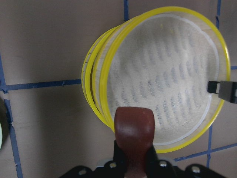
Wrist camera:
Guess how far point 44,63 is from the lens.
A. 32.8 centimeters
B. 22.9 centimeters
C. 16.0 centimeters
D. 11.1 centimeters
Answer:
A
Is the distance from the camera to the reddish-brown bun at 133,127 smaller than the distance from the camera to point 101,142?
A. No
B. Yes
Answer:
B
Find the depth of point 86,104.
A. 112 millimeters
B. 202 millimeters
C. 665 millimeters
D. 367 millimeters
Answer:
D
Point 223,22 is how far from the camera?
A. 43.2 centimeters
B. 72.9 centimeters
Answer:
A
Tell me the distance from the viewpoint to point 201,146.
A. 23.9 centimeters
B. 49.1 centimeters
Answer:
B
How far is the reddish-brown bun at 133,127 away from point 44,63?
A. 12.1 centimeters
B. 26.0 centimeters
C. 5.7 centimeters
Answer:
B
